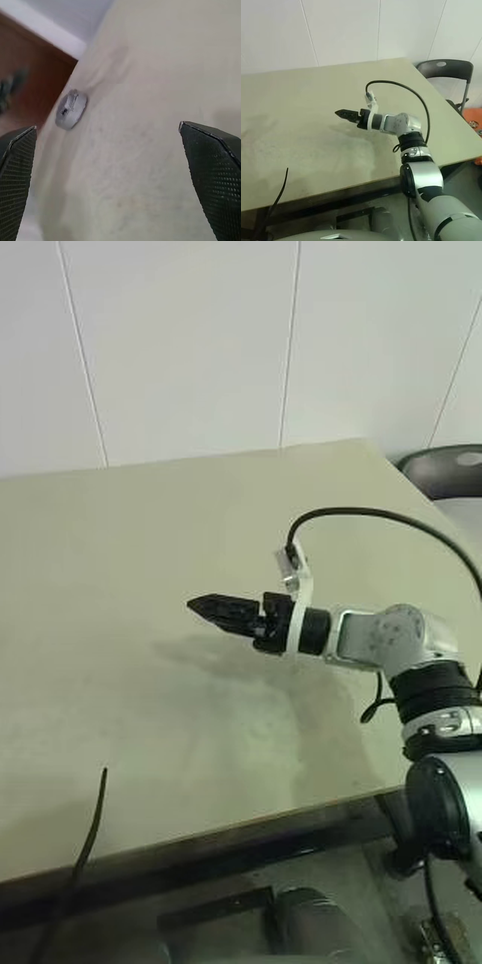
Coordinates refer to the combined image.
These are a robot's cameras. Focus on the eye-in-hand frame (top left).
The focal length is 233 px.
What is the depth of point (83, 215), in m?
0.320
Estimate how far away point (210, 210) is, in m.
0.080
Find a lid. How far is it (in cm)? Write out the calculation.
Location: (71, 109)
Edges: (61, 128), (79, 91)
Apparent size = sqrt((79 - 61)**2 + (128 - 91)**2) = 41 px
True size ~ 9.4 cm
Depth = focal length * true size / apparent size = 233 * 9.4 / 41 = 53.4 cm
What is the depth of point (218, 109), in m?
0.202
